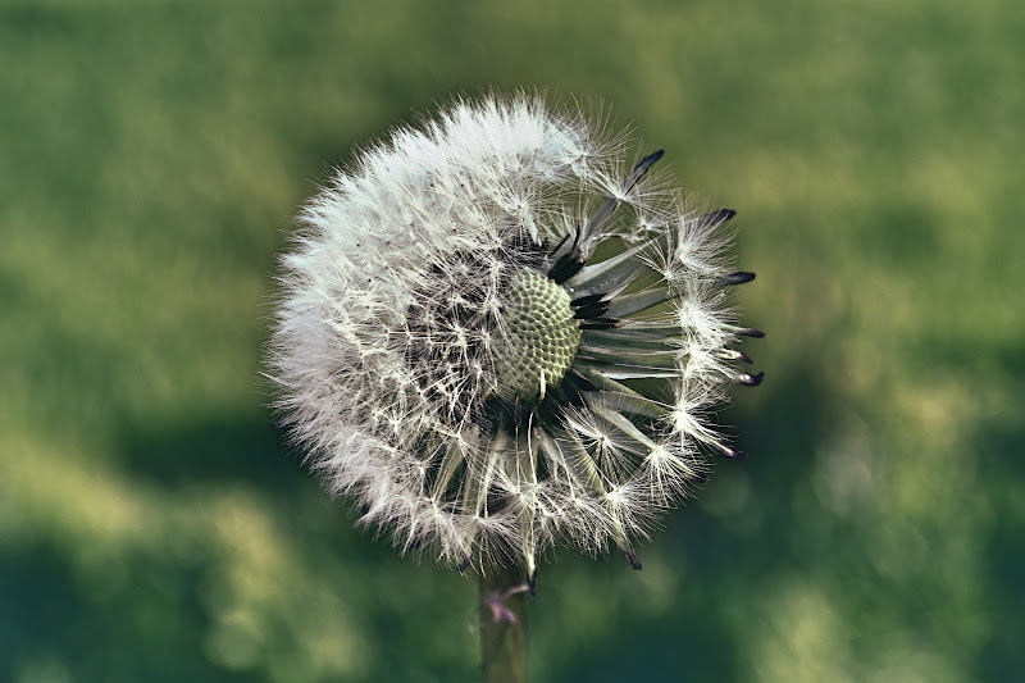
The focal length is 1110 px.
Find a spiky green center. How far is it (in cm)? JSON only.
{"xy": [536, 337], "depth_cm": 9.5}
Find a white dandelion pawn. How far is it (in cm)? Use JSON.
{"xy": [508, 337], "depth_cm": 9.5}
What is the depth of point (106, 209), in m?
0.12
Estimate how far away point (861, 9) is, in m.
0.12
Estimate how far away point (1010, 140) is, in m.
0.12
